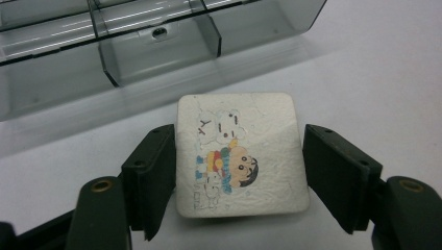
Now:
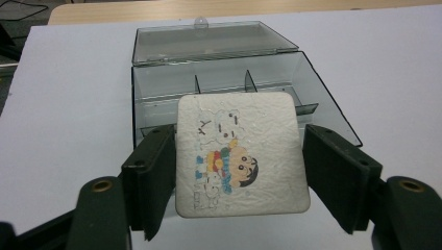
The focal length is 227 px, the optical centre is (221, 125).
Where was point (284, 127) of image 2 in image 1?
moved
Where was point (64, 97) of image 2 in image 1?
out of view
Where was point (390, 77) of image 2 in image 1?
out of view
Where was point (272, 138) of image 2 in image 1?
moved
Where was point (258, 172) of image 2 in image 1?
moved
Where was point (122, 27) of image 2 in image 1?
out of view
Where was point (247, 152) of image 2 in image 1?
moved
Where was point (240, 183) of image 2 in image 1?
moved
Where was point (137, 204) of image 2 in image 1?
on the gripper
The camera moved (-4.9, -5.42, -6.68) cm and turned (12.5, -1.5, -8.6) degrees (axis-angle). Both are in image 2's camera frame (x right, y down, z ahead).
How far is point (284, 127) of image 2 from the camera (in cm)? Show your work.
In image 1: it moved, so can't triangulate
Estimated depth ≈ 9.8 cm
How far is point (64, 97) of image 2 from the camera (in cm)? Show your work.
In image 1: out of view, so can't triangulate
Estimated depth ≈ 24.4 cm
